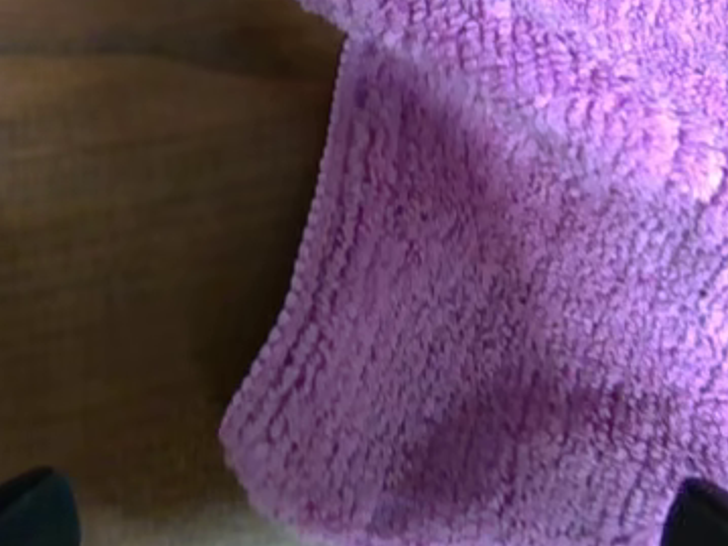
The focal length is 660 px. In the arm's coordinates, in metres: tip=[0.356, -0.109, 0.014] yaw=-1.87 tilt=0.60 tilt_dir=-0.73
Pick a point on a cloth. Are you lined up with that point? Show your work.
Cloth: pixel (651, 275)
Going straight down, the gripper lands at: (334, 482)
Error right in the image ≈ 0.056 m
Error up in the image ≈ 0.036 m
Image right, in the arm's axes = (cos(yaw), sin(yaw)) = (cos(-1.87), sin(-1.87)) = (-0.295, -0.956)
Image up, in the arm's axes = (-sin(yaw), cos(yaw)) = (0.956, -0.295)
Move = error right × image right + error up × image up = 0.056 × (-0.295, -0.956) + 0.036 × (0.956, -0.295) = (0.018, -0.064) m
Goal = tip + move = (0.356, -0.109) + (0.018, -0.064) = (0.374, -0.173) m
Distance to move = √(0.018² + (-0.064)²) = 0.066 m
Lined up (within 0.02 m)? 0.066 ≥ 0.02, so no
